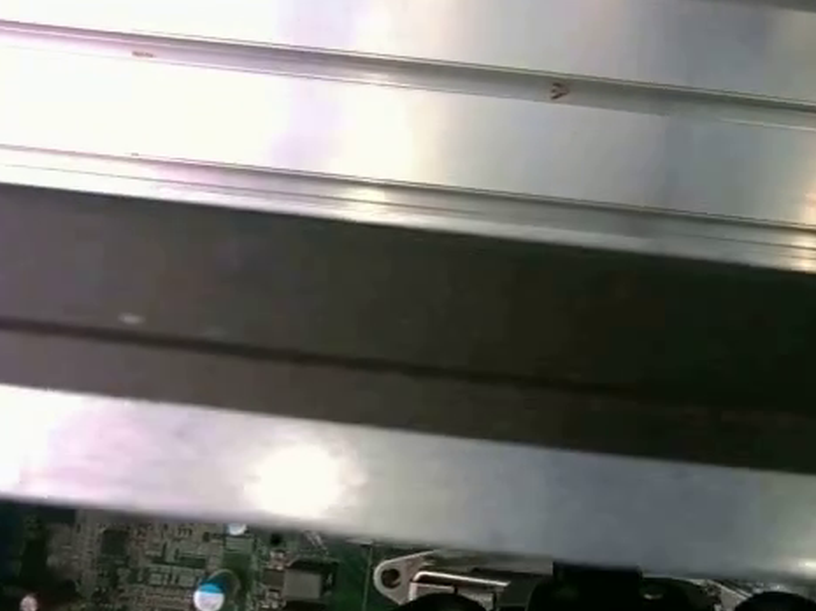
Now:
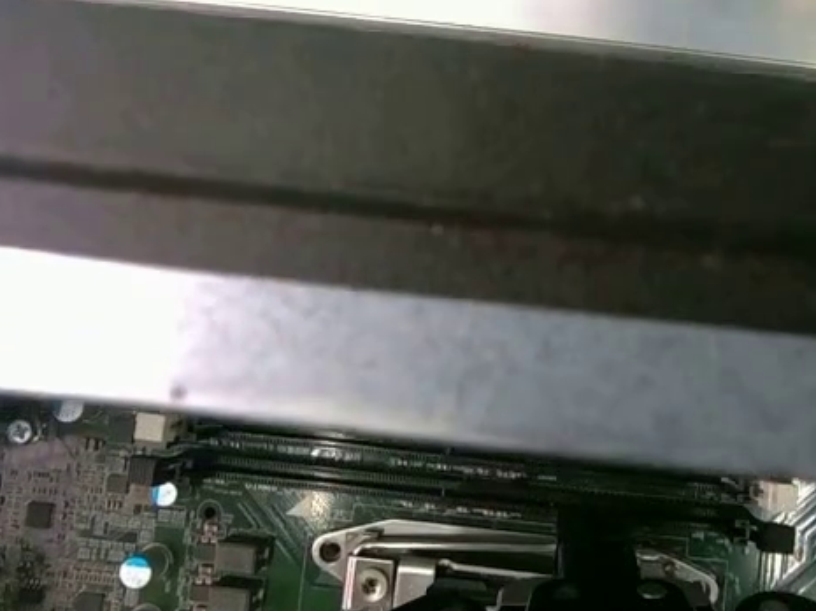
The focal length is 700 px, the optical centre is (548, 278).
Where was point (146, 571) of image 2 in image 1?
[219, 597]
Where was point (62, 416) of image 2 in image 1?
hidden
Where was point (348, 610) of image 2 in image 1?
out of view
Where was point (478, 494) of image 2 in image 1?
hidden
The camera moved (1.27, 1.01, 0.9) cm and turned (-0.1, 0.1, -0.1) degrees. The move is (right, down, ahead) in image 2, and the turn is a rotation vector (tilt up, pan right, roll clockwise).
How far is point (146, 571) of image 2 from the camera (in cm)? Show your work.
Same point in image 1: (219, 597)
Lens distortion: small
Without the rotation = (219, 597) rotated by (0.1, -0.1, 0.1) degrees = (217, 595)
Shift in x = 217 - 146 = 71 px
Pixels from centre = 217 - 548 = -331 px
Depth = (focal length * move right - pixels from centre * move ahead) / shift = (700 * 1.27 - (-331) * 0.9) / 71 = (889 - (-297.9)) / 71 = 1186.9 / 71 = 16.7 cm
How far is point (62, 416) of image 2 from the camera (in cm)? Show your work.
Same point in image 1: hidden, so can't triangulate
Depth by eye ≈ 17.0 cm
